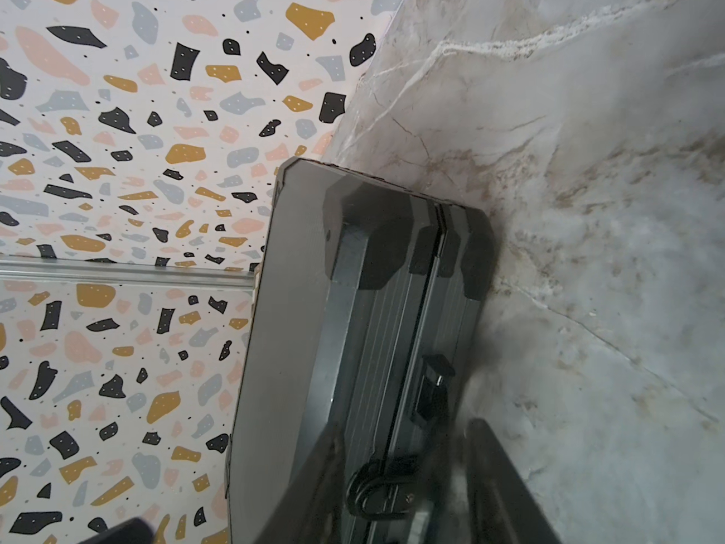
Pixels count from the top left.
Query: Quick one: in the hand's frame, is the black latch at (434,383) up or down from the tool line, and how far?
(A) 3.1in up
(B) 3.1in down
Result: B
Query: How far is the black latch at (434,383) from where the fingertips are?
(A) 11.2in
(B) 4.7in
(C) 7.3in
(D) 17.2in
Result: B
